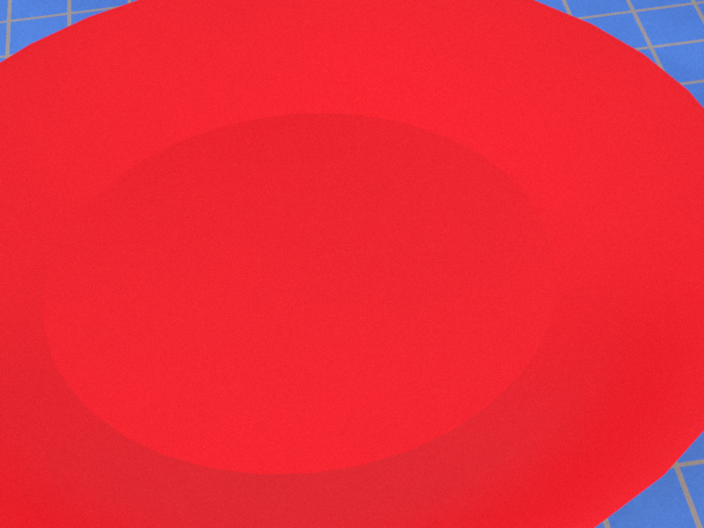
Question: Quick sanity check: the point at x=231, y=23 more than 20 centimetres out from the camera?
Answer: yes

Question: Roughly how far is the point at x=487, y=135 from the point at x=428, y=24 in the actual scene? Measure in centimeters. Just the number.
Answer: 4.4

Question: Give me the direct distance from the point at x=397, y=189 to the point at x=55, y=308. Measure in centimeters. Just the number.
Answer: 9.5

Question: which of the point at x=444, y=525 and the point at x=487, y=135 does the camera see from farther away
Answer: point at x=487, y=135

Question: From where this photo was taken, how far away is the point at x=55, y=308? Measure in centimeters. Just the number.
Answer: 37.9

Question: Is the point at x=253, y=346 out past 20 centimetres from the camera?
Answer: yes

